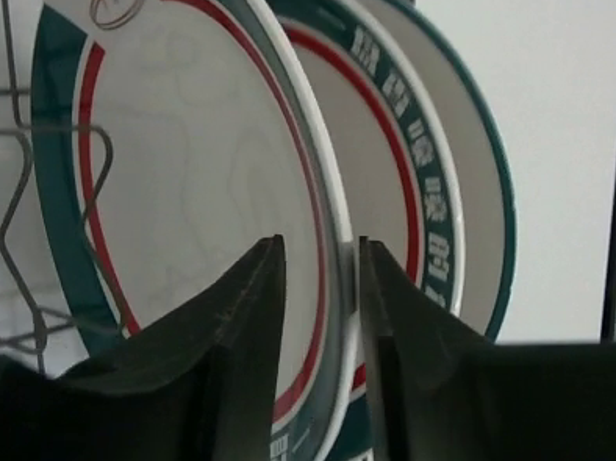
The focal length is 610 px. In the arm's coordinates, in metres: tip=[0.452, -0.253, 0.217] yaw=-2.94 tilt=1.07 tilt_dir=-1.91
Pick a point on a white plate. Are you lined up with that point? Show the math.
White plate: pixel (388, 135)
Going straight down, the gripper lands at: (310, 249)
Error right in the image: about 0.053 m
Error up in the image: about 0.030 m
Image right, in the arm's axes = (cos(yaw), sin(yaw)) = (cos(-2.94), sin(-2.94)) = (-0.980, -0.200)
Image up, in the arm's axes = (-sin(yaw), cos(yaw)) = (0.200, -0.980)
Move = error right * image right + error up * image up = 0.053 * (-0.980, -0.200) + 0.030 * (0.200, -0.980) = (-0.046, -0.040) m
Goal = tip + move = (0.452, -0.253) + (-0.046, -0.040) = (0.406, -0.293) m
Length of the move = sqrt((-0.046)^2 + (-0.040)^2) = 0.061 m
Lined up (within 0.02 m)? 0.061 >= 0.02, so no
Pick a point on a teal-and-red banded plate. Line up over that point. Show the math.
Teal-and-red banded plate: pixel (161, 52)
Going straight down, the gripper lands at: (310, 249)
Error right in the image: about -0.009 m
Error up in the image: about 0.056 m
Image right, in the arm's axes = (cos(yaw), sin(yaw)) = (cos(-2.94), sin(-2.94)) = (-0.980, -0.200)
Image up, in the arm's axes = (-sin(yaw), cos(yaw)) = (0.200, -0.980)
Move = error right * image right + error up * image up = -0.009 * (-0.980, -0.200) + 0.056 * (0.200, -0.980) = (0.020, -0.053) m
Goal = tip + move = (0.452, -0.253) + (0.020, -0.053) = (0.472, -0.306) m
Length of the move = sqrt(0.020^2 + (-0.053)^2) = 0.057 m
Lined up to begin with (within 0.02 m)? 0.057 >= 0.02, so no
